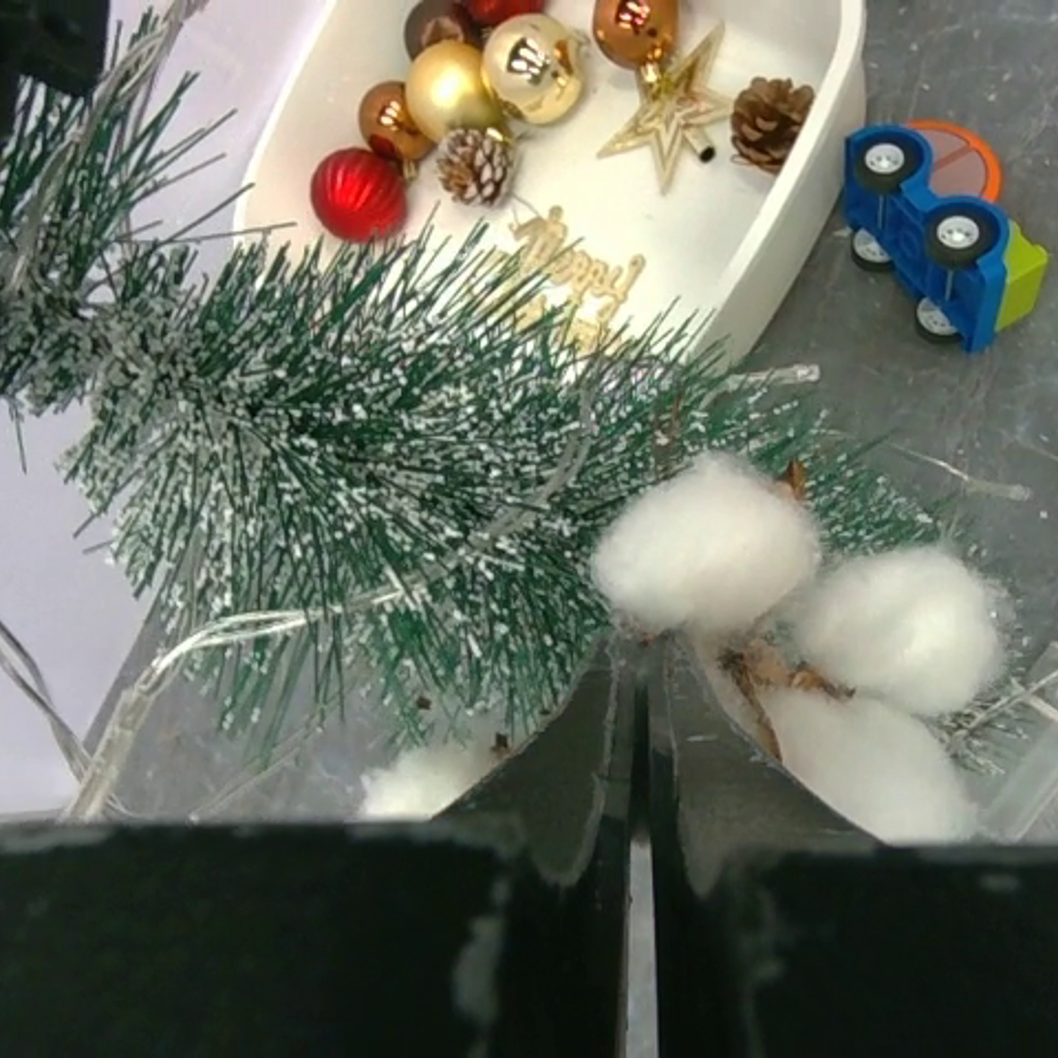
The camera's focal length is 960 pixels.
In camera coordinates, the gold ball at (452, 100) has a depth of 54.1 centimeters.
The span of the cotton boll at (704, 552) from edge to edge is 3.0 centimeters.
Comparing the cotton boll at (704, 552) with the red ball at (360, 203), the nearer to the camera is the cotton boll.
